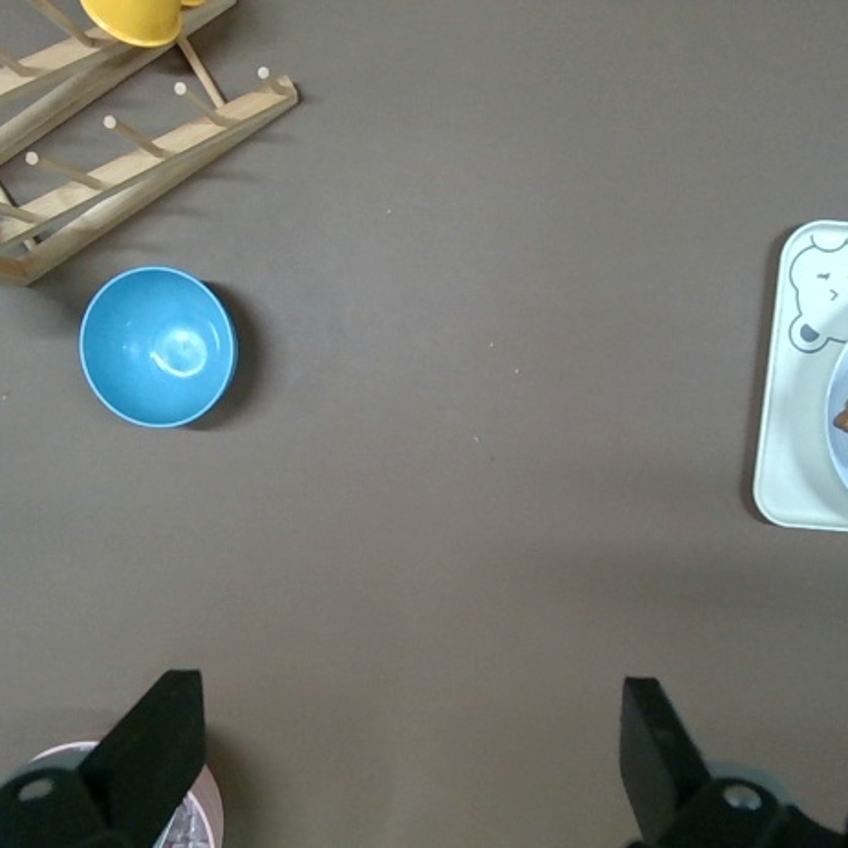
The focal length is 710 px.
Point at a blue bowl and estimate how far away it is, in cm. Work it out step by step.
Position in the image: (158, 348)
Opposite edges: (101, 291), (214, 403)
Size in the image = √((214 - 101)² + (403 - 291)²) = 159 px
Physical size ≈ 13.1 cm
Depth = focal length · physical size / size in the image = 710 · 13.1 / 159 = 58.5 cm
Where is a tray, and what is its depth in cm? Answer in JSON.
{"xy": [839, 266], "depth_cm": 61.2}
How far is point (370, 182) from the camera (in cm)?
62.6
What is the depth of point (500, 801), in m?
0.673
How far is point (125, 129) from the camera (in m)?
0.520
